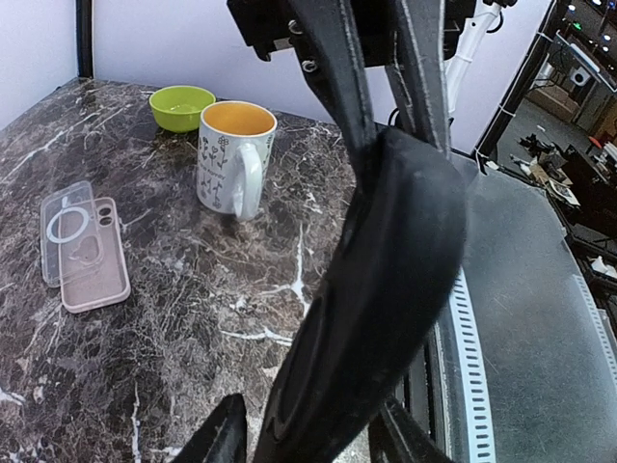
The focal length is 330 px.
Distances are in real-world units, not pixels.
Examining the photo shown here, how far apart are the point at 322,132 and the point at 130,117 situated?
365mm

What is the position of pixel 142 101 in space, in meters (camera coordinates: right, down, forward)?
(-0.310, -0.257, 0.565)

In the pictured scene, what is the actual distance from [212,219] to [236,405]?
0.338 meters

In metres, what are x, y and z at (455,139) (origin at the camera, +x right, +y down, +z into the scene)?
(0.370, -0.223, 0.710)

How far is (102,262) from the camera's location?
313mm

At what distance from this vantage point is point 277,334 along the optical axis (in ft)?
1.041

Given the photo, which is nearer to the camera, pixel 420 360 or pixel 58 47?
pixel 420 360

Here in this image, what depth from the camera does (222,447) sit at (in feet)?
0.205

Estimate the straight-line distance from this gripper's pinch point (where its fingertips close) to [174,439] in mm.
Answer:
205

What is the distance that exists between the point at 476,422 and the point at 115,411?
14.11 inches

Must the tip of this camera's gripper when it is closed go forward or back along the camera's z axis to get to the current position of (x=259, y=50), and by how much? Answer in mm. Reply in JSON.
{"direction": "forward", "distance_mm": 48}

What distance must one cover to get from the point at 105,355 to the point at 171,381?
0.222 ft

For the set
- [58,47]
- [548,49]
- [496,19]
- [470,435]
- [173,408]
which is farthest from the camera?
[58,47]

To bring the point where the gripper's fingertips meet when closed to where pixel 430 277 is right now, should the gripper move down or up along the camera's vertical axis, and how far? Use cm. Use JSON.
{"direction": "up", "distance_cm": 4.8}

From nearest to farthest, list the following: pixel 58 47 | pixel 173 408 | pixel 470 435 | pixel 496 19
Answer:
1. pixel 173 408
2. pixel 470 435
3. pixel 496 19
4. pixel 58 47

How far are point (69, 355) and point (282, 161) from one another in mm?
407

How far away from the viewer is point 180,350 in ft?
0.919

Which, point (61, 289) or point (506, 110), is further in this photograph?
point (506, 110)

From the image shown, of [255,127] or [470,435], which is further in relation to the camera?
[255,127]

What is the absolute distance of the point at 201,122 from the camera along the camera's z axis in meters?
0.335

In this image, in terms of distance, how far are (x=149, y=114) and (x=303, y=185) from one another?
320mm

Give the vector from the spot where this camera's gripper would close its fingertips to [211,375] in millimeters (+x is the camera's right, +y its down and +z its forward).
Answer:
(-82, 74, 180)

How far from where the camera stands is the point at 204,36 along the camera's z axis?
2.012 feet

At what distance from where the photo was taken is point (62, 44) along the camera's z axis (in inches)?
21.12

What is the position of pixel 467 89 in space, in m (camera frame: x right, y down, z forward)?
(0.367, -0.316, 0.620)

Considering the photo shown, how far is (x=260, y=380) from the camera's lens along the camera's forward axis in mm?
280

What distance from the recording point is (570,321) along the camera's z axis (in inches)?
16.68
